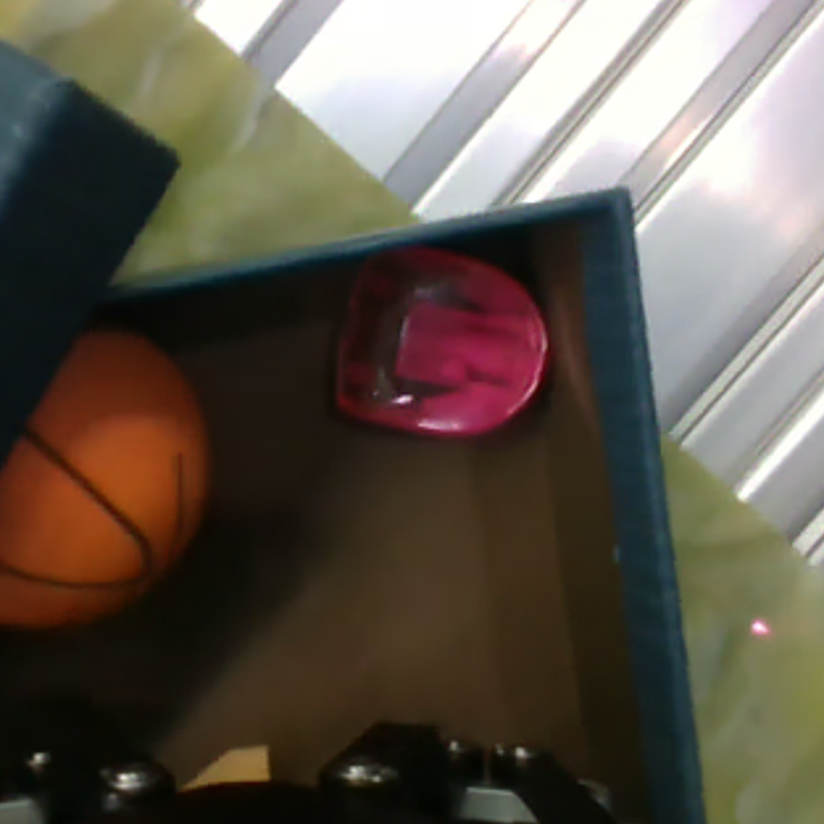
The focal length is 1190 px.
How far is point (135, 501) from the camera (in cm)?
20.5
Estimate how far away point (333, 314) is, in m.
0.251
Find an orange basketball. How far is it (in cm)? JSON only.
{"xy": [88, 517], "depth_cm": 20.1}
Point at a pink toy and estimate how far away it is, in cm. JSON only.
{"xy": [446, 333], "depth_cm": 24.0}
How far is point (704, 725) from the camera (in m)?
0.275
